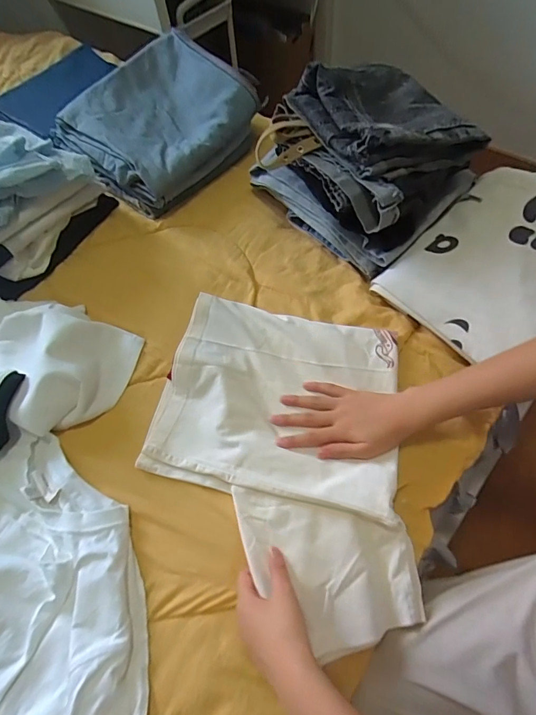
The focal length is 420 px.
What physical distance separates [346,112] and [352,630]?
59.3cm

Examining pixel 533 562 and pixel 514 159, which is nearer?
pixel 533 562

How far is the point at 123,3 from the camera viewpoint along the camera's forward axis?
945mm

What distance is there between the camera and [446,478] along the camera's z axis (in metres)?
0.490

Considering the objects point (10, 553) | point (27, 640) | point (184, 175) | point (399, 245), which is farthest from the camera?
point (184, 175)

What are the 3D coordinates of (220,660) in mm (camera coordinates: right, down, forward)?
(-45, 290, 399)

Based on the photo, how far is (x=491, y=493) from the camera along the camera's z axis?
91.3 centimetres

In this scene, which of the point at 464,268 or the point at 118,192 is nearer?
the point at 464,268

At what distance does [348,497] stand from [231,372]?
20.5 cm

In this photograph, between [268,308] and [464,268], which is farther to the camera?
[268,308]

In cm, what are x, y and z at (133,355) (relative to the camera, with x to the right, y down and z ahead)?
(-18.4, -0.3, 56.9)

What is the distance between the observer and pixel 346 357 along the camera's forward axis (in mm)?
534

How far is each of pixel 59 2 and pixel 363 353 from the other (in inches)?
50.32

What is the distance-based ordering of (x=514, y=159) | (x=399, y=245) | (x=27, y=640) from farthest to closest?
(x=514, y=159) → (x=399, y=245) → (x=27, y=640)

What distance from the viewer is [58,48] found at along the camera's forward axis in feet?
3.175

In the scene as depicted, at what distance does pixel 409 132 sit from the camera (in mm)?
501

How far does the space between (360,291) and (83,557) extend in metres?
0.471

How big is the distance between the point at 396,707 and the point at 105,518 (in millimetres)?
347

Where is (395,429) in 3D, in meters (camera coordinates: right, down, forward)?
(0.143, 0.081, 0.467)

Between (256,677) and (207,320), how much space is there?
1.324 feet

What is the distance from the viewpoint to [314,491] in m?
0.458

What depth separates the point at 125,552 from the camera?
44.3 centimetres

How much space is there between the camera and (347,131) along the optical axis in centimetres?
52.1
